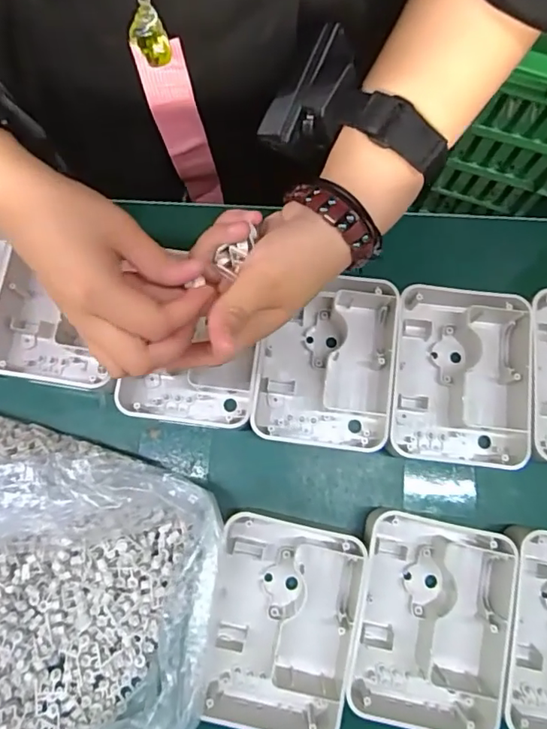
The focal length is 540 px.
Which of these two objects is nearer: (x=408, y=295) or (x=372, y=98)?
(x=372, y=98)

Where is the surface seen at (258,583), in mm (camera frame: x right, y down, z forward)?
(-10, 156, 387)

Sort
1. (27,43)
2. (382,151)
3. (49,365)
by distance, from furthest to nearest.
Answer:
(49,365), (27,43), (382,151)

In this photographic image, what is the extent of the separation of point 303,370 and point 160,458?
0.13 metres

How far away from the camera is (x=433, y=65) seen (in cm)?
28.0

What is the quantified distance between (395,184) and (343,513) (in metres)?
0.24

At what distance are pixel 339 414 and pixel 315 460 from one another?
0.04m

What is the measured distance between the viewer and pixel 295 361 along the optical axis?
1.383ft

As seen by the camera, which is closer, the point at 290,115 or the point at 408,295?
the point at 290,115

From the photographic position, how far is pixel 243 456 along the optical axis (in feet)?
1.37

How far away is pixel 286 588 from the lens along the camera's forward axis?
0.39 metres

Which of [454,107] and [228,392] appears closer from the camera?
[454,107]

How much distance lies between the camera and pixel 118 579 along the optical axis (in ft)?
1.22

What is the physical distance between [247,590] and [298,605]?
0.123 feet

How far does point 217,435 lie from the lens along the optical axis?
41.9 cm

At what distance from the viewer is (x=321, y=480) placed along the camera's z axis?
1.346 feet

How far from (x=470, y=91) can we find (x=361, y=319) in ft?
0.61

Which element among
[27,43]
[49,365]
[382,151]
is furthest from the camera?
[49,365]

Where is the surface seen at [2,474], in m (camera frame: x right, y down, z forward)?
(-0.166, 0.067, 0.334)

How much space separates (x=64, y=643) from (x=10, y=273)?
26.2 cm

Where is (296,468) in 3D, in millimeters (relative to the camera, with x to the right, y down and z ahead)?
(18, 80, 416)

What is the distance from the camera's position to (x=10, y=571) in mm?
366

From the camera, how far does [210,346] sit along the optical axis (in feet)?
1.04
